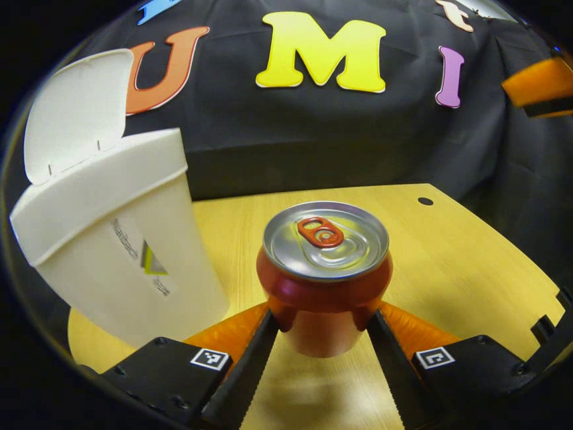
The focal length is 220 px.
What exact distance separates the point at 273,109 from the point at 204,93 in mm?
180

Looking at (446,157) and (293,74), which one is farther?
(446,157)

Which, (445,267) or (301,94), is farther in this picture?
(301,94)

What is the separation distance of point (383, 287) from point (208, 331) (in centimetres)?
9.7

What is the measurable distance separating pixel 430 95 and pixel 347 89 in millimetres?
282

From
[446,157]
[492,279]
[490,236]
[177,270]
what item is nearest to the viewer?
[177,270]

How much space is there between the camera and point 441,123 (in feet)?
1.651

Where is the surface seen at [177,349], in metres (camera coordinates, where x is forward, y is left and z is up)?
(0.067, 0.053, -0.066)

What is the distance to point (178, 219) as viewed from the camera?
189 millimetres

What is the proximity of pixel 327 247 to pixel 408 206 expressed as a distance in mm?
554

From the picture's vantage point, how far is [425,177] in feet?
2.084

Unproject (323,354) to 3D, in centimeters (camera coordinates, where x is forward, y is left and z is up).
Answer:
(11.9, -2.0, -11.3)

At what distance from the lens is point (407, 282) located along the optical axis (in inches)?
12.07

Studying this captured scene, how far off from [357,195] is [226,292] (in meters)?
0.469

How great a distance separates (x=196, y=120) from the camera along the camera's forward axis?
439mm

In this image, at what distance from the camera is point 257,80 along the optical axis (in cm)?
40.5

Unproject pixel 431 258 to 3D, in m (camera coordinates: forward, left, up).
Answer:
(0.344, -0.285, -0.100)

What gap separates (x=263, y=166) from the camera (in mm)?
556

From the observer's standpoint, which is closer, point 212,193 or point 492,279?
point 492,279

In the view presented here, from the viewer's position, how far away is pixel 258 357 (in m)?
0.087

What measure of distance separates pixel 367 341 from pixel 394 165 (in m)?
0.587

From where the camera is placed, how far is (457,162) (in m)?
0.586

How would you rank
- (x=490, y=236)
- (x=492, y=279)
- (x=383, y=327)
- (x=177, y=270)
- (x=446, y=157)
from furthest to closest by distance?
1. (x=446, y=157)
2. (x=490, y=236)
3. (x=492, y=279)
4. (x=177, y=270)
5. (x=383, y=327)
